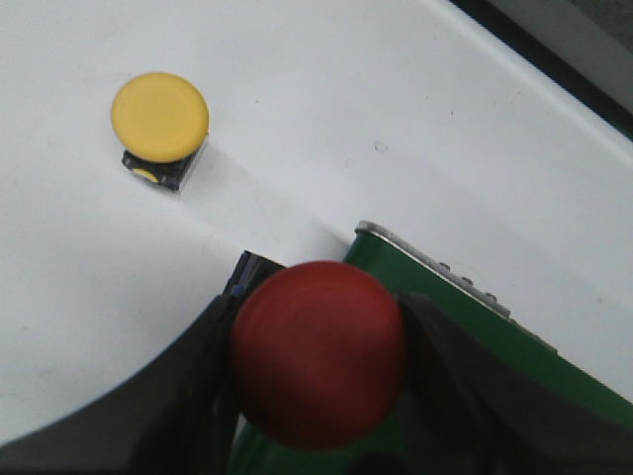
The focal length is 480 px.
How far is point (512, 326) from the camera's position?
8.99 inches

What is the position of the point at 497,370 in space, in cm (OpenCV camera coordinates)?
(3.1, 2.7, 8.4)

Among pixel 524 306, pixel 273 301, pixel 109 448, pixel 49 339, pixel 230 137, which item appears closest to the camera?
pixel 109 448

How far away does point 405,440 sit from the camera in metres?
0.111

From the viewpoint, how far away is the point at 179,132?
0.201 meters

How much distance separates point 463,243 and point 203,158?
167 millimetres

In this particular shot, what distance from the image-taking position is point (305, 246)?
0.282 m

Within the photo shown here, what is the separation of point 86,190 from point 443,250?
0.208 metres

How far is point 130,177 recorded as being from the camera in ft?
0.868

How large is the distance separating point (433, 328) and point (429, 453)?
2.4cm

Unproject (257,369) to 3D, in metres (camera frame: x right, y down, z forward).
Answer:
(-0.012, 0.032, 0.100)

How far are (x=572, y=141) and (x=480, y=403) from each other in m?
0.312

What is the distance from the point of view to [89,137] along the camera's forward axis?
0.862 ft

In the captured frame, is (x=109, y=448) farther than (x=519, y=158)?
No

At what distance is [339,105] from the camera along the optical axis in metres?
0.299

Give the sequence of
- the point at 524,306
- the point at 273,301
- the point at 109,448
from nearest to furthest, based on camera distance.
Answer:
1. the point at 109,448
2. the point at 273,301
3. the point at 524,306

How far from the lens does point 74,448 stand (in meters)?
0.061

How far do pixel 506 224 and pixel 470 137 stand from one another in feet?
0.201

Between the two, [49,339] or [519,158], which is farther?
[519,158]

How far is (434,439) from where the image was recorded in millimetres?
93

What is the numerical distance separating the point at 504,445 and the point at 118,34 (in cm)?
28.2

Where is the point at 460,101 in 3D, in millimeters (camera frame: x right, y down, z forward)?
(94, -75, 320)

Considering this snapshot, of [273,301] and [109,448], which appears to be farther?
[273,301]
